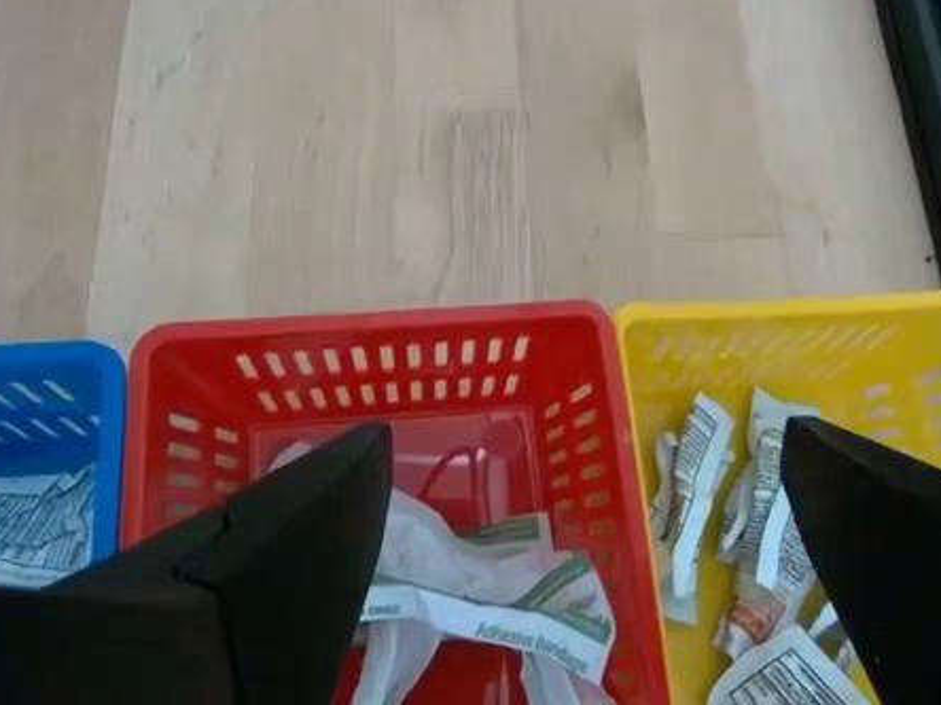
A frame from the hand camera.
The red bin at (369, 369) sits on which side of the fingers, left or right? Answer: left
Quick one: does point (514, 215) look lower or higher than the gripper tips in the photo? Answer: higher
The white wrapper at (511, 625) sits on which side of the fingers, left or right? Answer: left
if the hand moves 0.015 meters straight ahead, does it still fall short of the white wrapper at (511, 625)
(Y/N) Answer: Y
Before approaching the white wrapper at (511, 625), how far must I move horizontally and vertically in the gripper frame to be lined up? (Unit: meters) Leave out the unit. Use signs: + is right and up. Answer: (-0.012, -0.062)
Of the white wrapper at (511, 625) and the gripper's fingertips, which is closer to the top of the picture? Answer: the gripper's fingertips
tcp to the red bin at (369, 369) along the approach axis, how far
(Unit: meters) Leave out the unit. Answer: 0.071
